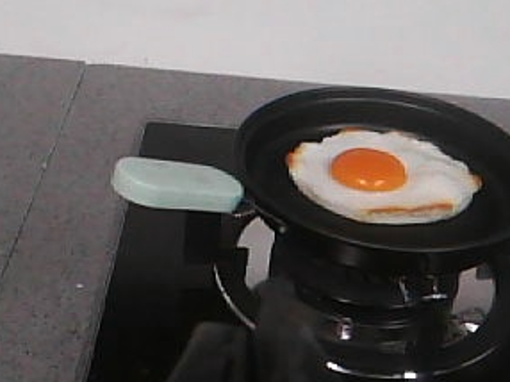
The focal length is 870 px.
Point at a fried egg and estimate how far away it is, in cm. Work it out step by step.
Pixel: (373, 177)
Edge pixels: (289, 171), (481, 182)
Size in pixels = √((481 - 289)² + (182 - 171)²) = 192 px
True size ≈ 10.7 cm
Distance = focal length · true size / size in pixels = 870 · 10.7 / 192 = 48.5 cm
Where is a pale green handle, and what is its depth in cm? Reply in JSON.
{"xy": [156, 182], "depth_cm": 37.9}
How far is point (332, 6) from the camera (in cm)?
70.7
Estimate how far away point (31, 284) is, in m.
0.491
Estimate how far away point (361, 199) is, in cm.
45.2
